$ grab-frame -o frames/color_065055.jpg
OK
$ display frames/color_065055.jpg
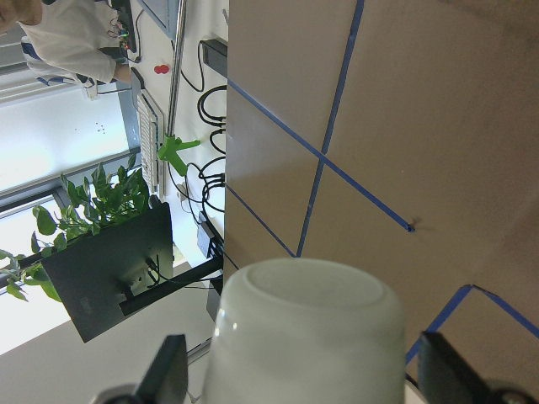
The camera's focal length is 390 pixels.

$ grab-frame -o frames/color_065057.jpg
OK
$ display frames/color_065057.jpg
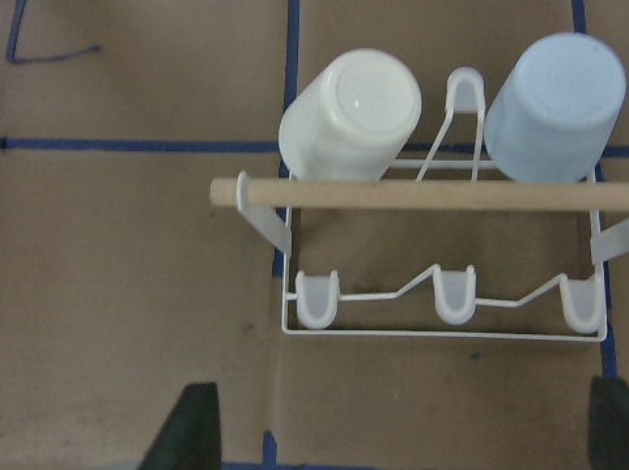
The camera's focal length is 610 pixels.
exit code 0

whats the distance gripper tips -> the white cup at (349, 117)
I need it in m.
About 0.177 metres.
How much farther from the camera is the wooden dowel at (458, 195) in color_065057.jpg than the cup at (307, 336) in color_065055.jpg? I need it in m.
0.157 metres.
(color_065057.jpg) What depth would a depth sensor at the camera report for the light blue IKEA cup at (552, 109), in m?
About 0.334 metres.
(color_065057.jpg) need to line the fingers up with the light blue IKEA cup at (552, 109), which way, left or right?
Right.
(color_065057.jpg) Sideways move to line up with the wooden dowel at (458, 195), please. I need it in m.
Right by 0.036 metres.
